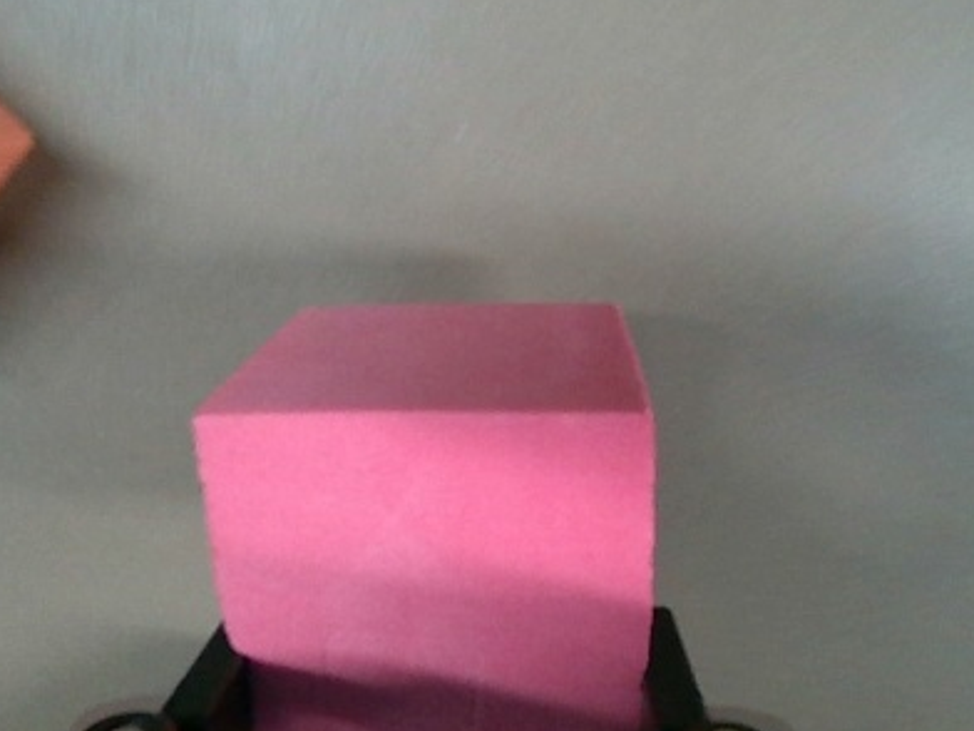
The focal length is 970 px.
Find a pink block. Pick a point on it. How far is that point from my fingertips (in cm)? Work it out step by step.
Where the fingertips would meet: pixel (451, 680), depth ≈ 16.4 cm
Pink block: pixel (431, 473), depth ≈ 12.5 cm
Forward = object depth - fingertip depth = 12.5 - 16.4 = -3.9 cm
Right of the fingertips ≈ 0.0 cm
Down from the fingertips ≈ -4.2 cm
Total distance = √(forward² + right² + down²) = √((-3.9)² + 0.0² + (-4.2)²) = 5.7 cm
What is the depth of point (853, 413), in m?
0.228
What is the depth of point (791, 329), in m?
0.225
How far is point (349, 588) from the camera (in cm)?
13.0
